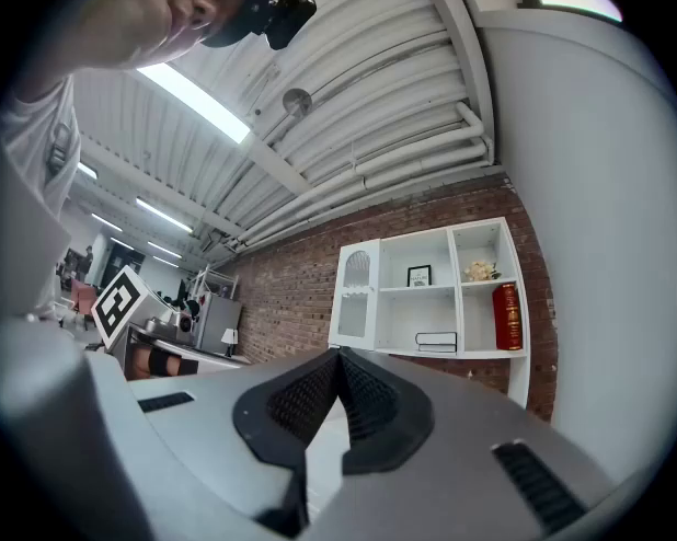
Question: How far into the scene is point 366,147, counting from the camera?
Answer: Roughly 1.34 m from the viewpoint.

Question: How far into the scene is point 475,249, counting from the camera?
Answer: Roughly 0.84 m from the viewpoint.

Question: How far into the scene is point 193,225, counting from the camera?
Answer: Roughly 2.75 m from the viewpoint.

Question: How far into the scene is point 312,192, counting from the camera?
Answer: Roughly 1.51 m from the viewpoint.

